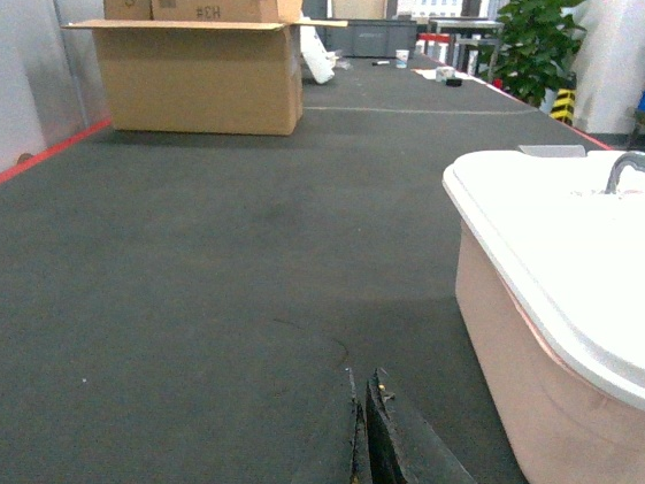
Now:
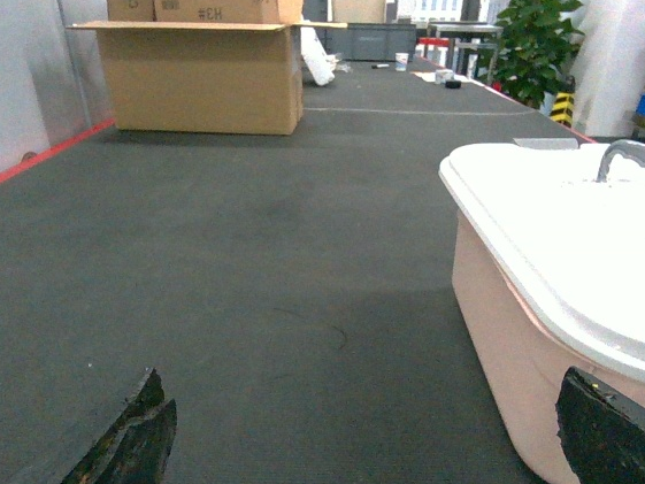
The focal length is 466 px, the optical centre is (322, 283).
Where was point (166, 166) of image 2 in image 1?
[163, 168]
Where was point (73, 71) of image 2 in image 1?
[69, 71]
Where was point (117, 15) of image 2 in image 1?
[114, 14]
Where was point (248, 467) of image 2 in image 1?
out of view
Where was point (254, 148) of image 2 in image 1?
[253, 149]
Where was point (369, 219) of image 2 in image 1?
[370, 223]
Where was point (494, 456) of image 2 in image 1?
[499, 478]
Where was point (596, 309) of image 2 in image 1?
[609, 338]
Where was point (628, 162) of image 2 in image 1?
[639, 174]
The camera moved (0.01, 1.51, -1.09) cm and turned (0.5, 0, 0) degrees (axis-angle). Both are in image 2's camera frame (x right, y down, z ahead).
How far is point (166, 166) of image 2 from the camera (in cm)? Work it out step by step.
Same point in image 1: (163, 168)
Lens distortion: small
Corrected for the turn = (163, 168) rotated by (-0.5, 0, 0) degrees = (163, 172)
Shift in y = 172 - 166 = 6 px, too small to triangulate
Depth by eye ≈ 94.2 cm
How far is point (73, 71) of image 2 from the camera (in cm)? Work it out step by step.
Same point in image 1: (69, 71)
Lens distortion: small
Corrected for the turn = (69, 71) rotated by (-0.5, 0, 0) degrees = (70, 76)
Shift in y = 76 - 71 = 5 px, too small to triangulate
Depth by eye ≈ 115.5 cm
